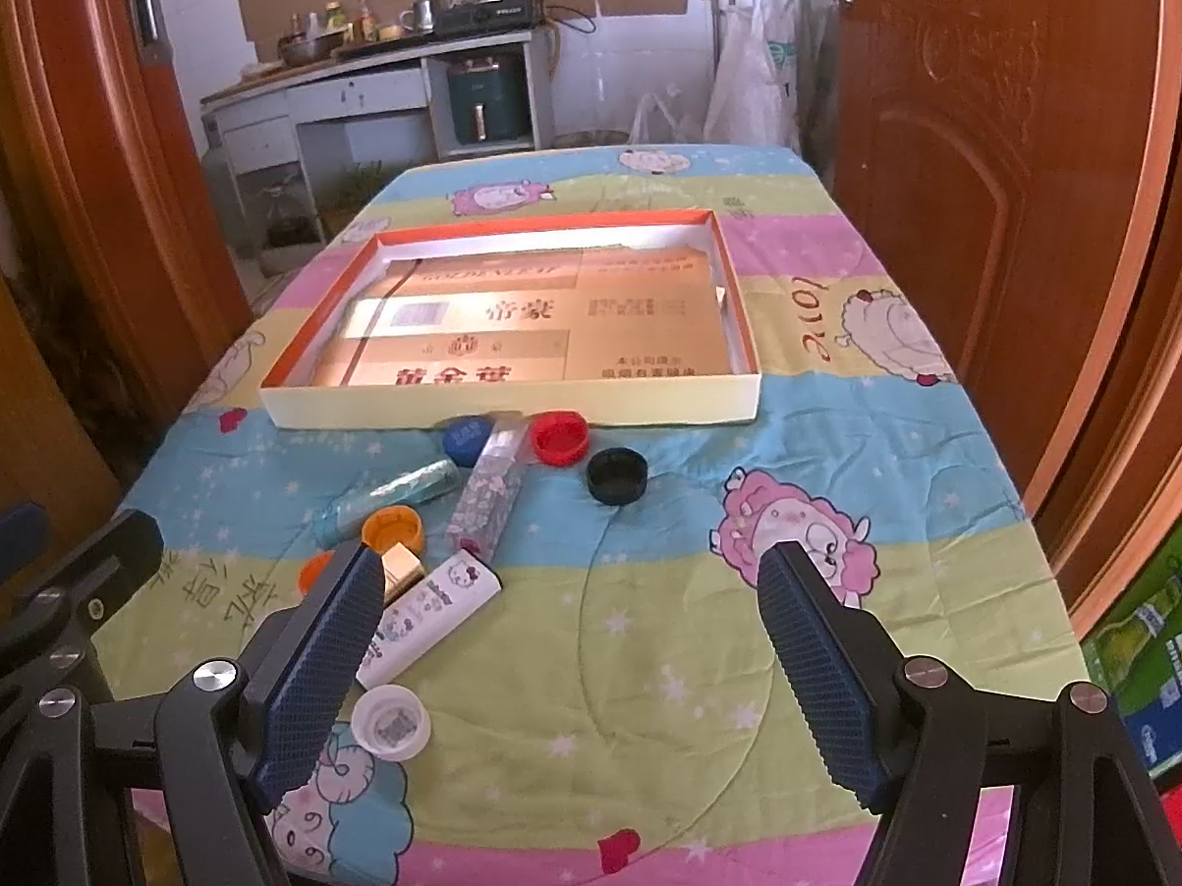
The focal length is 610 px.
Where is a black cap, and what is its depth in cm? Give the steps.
Position in the image: (618, 473)
Opposite edges: (584, 477), (648, 477)
Apparent size = 648 - 584 = 64 px
Physical size ≈ 3.2 cm
Depth = focal length * physical size / apparent size = 610 * 3.2 / 64 = 30.5 cm
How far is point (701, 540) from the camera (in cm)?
26.6
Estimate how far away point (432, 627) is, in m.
0.23
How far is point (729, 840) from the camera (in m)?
0.16
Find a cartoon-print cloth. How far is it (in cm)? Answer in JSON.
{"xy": [685, 658], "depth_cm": 22.2}
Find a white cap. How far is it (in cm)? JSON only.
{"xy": [390, 726], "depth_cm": 20.1}
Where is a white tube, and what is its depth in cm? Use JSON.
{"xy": [430, 615], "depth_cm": 23.7}
